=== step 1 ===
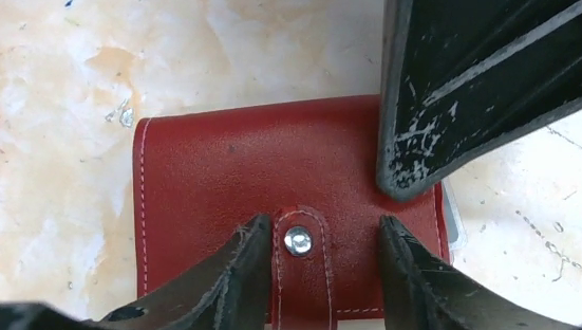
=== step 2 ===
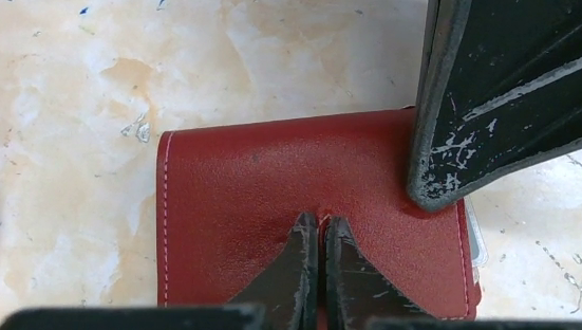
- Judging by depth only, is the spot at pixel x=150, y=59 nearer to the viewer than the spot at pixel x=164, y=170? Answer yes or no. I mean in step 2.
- no
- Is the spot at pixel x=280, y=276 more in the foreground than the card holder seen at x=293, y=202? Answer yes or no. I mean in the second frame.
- yes
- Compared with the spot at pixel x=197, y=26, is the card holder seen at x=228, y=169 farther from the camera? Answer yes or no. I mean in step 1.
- no
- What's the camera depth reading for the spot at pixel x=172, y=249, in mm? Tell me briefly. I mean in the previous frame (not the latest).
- I'd estimate 153 millimeters.
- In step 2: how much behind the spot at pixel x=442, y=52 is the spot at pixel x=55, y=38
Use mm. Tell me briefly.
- It's 91 millimeters deeper.
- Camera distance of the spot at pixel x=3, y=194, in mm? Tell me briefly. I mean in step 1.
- I'd estimate 190 millimeters.
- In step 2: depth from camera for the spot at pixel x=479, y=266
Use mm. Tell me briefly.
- About 161 millimeters from the camera.
